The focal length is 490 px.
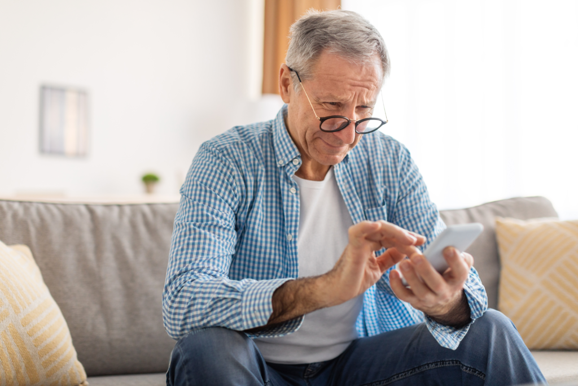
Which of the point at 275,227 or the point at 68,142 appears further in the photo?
the point at 68,142

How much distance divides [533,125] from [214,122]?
245cm

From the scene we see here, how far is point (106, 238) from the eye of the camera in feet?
4.68

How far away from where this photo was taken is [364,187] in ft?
4.25

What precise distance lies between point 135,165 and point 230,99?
975 millimetres

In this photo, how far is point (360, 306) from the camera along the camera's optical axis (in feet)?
4.12

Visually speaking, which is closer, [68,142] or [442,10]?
[442,10]

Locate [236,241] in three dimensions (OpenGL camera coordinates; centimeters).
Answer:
(-12, -11, -112)

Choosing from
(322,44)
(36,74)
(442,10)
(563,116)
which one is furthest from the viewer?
(36,74)

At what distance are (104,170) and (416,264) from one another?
10.3ft

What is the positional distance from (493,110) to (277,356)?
197 centimetres

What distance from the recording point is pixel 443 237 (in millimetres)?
773

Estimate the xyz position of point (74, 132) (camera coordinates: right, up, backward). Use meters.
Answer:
(-1.50, 0.42, -3.40)

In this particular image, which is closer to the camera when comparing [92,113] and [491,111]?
[491,111]

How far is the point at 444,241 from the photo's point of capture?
30.9 inches

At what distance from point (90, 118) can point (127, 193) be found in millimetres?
598

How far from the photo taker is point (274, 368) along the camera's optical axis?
1128mm

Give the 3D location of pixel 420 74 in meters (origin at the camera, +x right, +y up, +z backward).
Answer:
(0.77, 0.69, -2.86)

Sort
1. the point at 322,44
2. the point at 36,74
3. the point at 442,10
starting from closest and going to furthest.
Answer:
the point at 322,44 < the point at 442,10 < the point at 36,74

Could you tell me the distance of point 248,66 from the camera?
4152mm

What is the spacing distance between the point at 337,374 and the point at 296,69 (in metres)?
0.74

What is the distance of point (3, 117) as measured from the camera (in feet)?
10.3

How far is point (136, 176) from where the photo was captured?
12.0 feet
